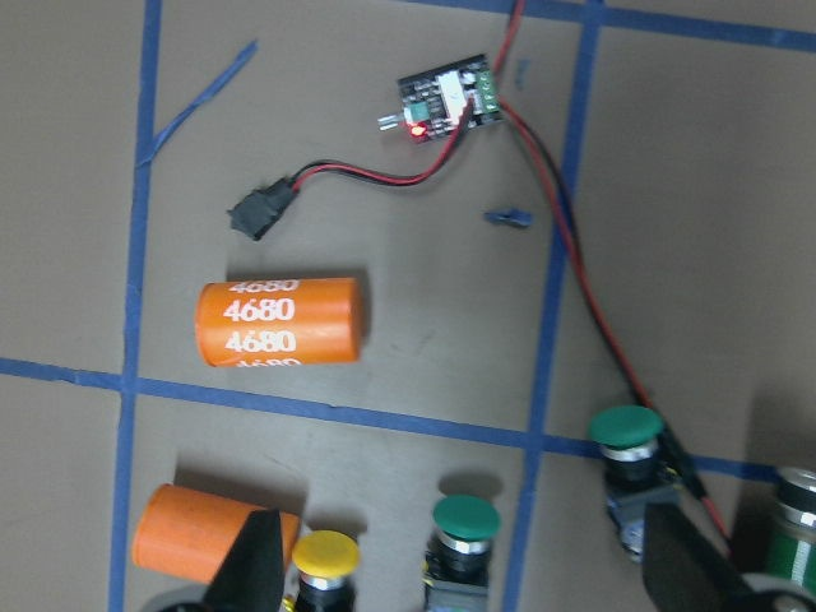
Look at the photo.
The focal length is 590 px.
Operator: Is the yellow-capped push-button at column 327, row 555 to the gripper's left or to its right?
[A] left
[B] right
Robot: [A]
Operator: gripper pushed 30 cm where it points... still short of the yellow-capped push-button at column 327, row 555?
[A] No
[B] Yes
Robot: [A]
